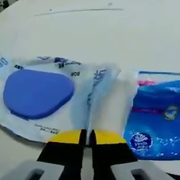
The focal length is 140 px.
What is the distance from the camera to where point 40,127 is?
14.3 cm

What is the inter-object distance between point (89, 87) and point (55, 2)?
445 millimetres

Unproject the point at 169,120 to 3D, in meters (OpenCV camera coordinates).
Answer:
(0.081, 0.034, 0.120)

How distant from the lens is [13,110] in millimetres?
157

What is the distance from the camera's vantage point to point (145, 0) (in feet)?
1.044

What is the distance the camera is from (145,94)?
0.360 feet

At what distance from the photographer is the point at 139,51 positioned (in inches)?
7.73

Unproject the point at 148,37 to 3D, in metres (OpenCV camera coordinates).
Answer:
(0.106, -0.091, 0.214)

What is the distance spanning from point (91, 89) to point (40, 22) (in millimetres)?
297

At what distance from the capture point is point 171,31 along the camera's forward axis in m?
0.214

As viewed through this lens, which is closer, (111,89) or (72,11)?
(111,89)

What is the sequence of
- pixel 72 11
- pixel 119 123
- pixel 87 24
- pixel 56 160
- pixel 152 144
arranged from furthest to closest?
pixel 72 11, pixel 87 24, pixel 119 123, pixel 152 144, pixel 56 160

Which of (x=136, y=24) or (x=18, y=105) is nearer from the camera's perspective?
(x=18, y=105)

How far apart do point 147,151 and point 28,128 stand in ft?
0.427

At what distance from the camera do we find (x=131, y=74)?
0.572ft

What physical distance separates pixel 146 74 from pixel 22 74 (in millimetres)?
182

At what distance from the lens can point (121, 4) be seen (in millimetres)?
316
